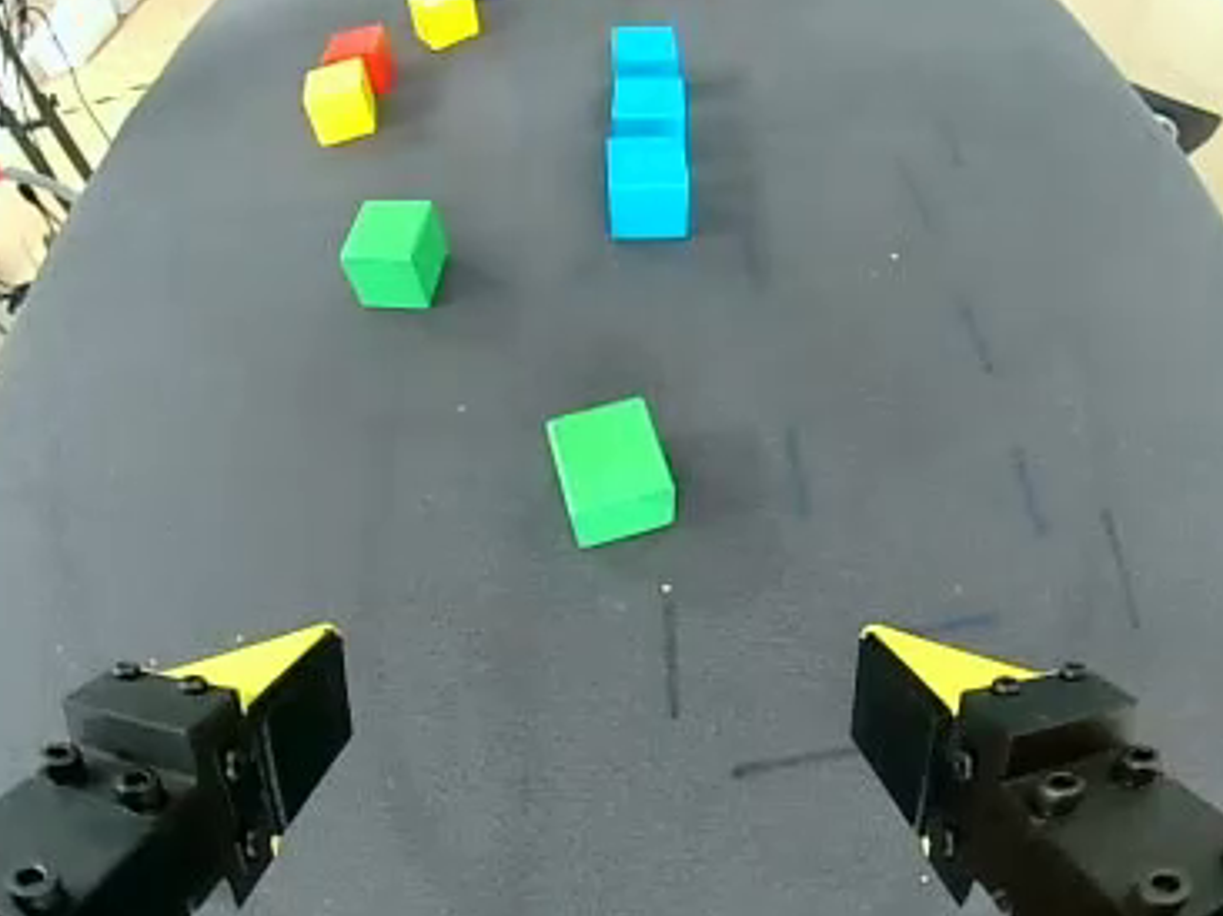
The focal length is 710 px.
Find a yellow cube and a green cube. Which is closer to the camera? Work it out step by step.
Yellow cube: pixel (342, 88), depth ≈ 30.3 cm
Green cube: pixel (609, 456), depth ≈ 19.7 cm
Depths: 19.7 < 30.3
Closer to the camera: green cube
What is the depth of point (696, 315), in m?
0.258
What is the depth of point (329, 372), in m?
0.251
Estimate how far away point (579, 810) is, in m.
0.172
